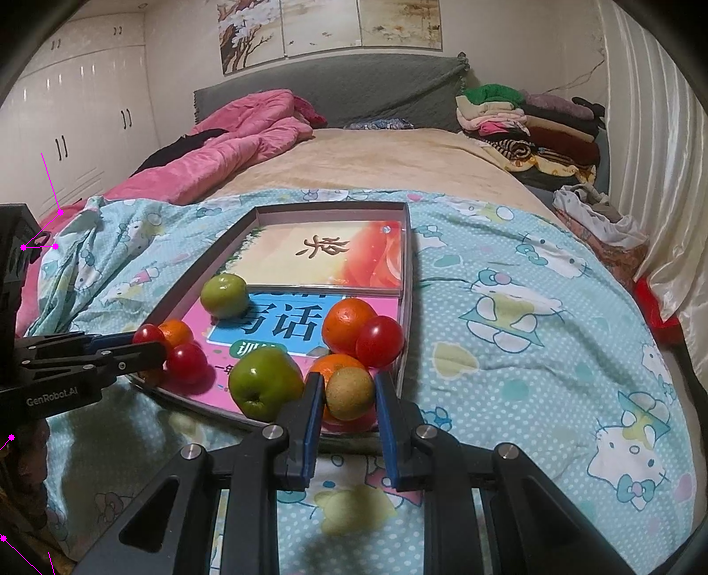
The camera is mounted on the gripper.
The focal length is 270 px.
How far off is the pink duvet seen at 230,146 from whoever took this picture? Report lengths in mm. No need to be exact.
705
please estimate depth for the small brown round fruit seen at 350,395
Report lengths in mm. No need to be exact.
107
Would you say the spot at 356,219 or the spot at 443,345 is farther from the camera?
spot at 356,219
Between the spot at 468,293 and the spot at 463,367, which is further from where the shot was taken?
spot at 468,293
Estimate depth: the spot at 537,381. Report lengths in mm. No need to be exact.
159
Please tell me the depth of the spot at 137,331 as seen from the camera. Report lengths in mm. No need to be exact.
157
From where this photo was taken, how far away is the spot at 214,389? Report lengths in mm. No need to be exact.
178
